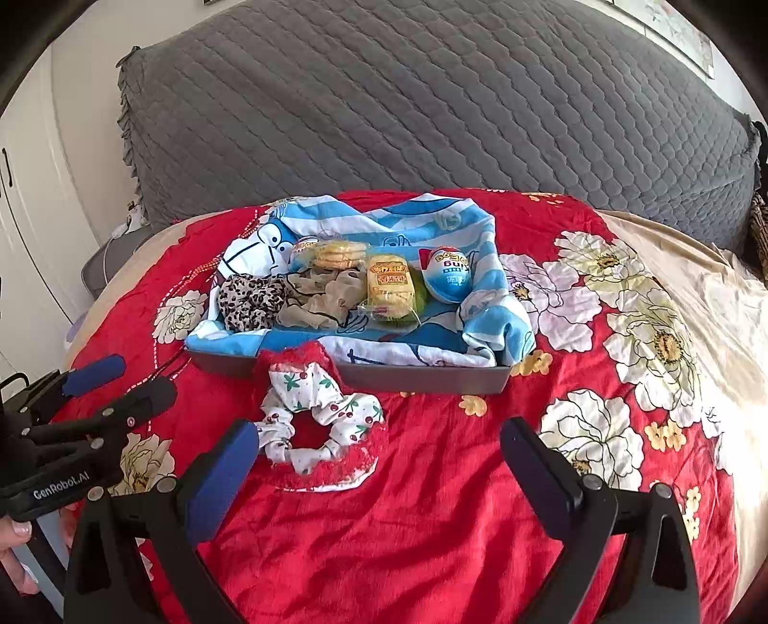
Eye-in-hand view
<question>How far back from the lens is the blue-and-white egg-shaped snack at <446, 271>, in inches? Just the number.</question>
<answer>10.1</answer>
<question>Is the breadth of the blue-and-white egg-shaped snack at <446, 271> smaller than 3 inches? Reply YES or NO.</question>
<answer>YES</answer>
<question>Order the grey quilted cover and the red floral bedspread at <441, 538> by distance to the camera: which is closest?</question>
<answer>red floral bedspread</answer>
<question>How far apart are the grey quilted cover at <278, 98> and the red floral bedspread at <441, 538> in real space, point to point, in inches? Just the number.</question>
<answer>28.4</answer>
